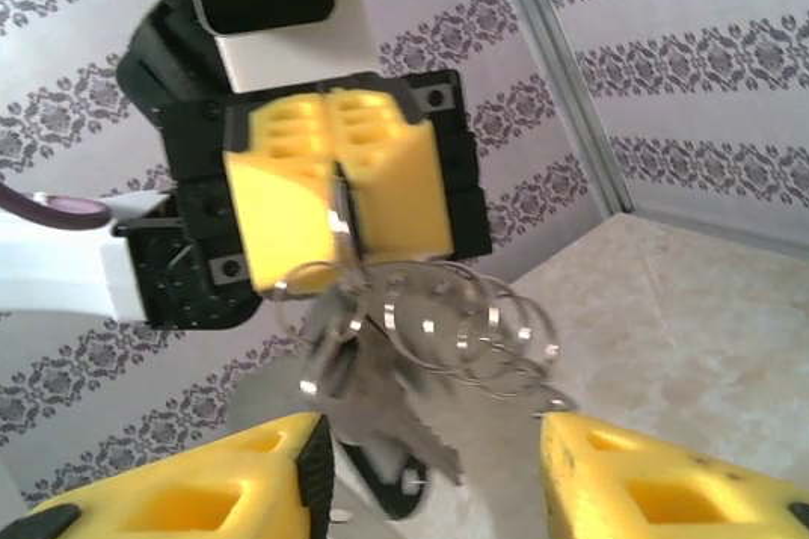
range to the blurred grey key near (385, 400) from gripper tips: 0.9 inches
